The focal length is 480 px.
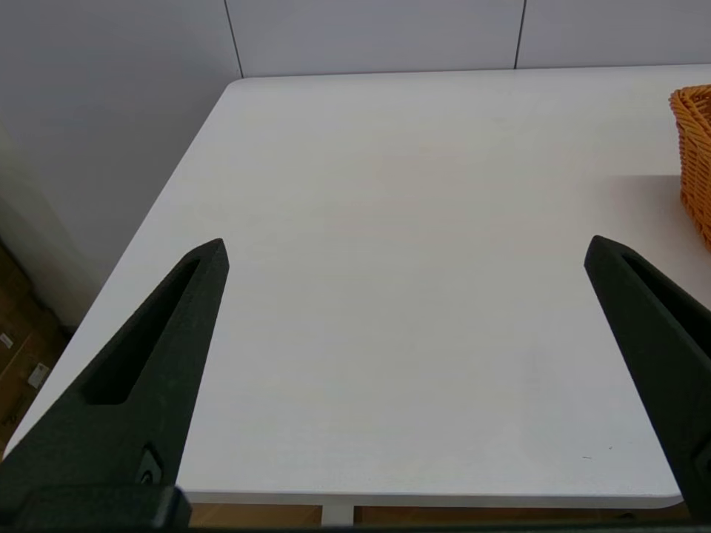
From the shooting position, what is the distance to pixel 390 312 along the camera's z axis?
1.192 ft

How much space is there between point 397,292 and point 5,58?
0.729 m

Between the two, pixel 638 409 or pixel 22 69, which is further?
pixel 22 69

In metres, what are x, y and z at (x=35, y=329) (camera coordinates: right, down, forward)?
(-0.727, 0.143, 1.113)

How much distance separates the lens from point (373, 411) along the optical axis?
0.302m

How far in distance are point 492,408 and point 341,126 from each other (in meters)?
0.404

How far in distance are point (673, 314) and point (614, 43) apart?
2.407ft

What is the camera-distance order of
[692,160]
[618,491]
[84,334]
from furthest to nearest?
1. [692,160]
2. [84,334]
3. [618,491]

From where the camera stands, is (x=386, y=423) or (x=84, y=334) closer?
(x=386, y=423)

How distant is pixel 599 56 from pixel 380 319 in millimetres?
583

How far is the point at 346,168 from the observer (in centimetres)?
51.8

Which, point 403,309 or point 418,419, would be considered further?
point 403,309

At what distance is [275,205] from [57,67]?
505 millimetres

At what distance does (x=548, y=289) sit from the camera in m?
0.370

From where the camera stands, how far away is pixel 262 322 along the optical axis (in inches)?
14.35

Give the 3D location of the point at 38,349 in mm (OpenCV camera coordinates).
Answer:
(-726, 192, 1122)

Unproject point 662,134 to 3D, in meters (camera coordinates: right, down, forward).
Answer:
(0.357, -0.154, 0.536)

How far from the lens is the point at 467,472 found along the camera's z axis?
0.270m

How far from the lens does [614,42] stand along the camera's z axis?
668 millimetres

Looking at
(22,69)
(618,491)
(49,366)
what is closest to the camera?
(618,491)

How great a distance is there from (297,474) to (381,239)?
217mm

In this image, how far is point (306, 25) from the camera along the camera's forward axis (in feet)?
2.204

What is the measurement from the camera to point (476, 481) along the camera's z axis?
10.44 inches
